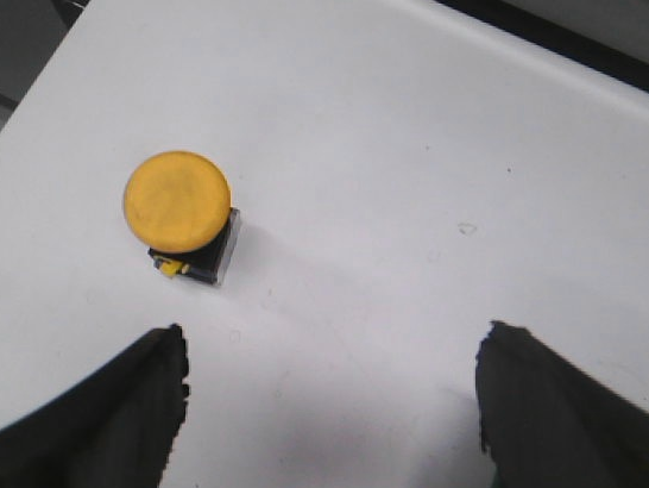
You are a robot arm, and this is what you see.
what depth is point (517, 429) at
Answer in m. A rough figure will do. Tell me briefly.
Point (517, 429) lies at roughly 0.11 m from the camera.
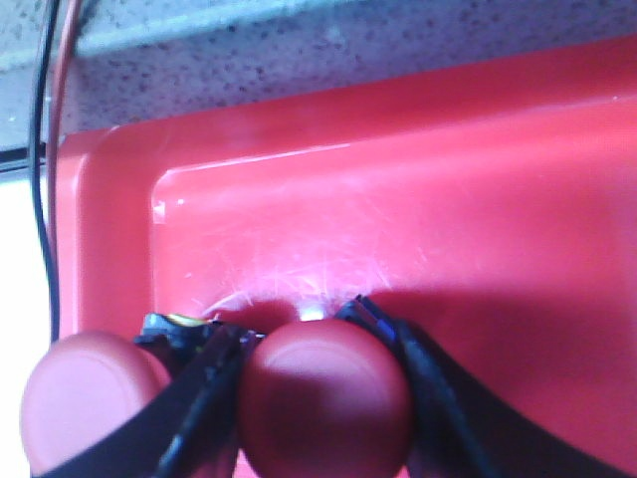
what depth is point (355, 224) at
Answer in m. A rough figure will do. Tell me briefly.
Point (355, 224) lies at roughly 0.18 m from the camera.
